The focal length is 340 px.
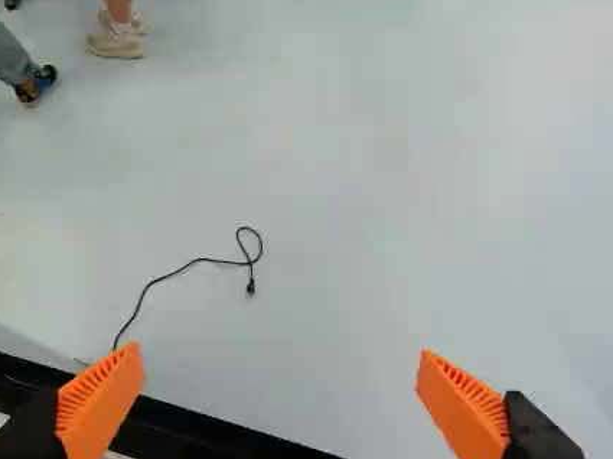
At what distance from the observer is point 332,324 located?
112.5 cm

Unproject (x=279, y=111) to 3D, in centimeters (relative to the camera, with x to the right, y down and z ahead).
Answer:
(-13.6, -54.2, 172.0)

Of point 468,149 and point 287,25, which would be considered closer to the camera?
point 468,149

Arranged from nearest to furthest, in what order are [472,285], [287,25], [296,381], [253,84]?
[296,381], [472,285], [253,84], [287,25]

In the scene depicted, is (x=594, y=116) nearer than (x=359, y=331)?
No

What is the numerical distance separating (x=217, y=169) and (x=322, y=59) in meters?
0.908

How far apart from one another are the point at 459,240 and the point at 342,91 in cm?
94.4

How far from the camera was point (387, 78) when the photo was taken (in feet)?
6.278

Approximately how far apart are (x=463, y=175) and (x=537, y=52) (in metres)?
1.085

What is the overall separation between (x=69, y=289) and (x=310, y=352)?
33.98 inches

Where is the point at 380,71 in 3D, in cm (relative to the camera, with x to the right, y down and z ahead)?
(37.1, -79.8, 194.1)

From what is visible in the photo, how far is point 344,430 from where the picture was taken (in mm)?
929

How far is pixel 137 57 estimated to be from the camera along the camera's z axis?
191.2cm

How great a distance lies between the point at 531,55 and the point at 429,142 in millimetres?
953

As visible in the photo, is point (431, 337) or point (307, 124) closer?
point (431, 337)

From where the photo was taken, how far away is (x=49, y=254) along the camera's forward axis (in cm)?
120.5

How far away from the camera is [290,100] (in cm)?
177.0

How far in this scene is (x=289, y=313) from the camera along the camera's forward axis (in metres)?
1.134

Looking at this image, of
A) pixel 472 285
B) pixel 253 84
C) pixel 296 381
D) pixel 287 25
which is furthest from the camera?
pixel 287 25

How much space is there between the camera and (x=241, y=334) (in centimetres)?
108.1

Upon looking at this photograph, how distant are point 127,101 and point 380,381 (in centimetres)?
168.2

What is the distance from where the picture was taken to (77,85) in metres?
1.755

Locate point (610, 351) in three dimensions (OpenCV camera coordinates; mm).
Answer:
(995, 402, 1135)
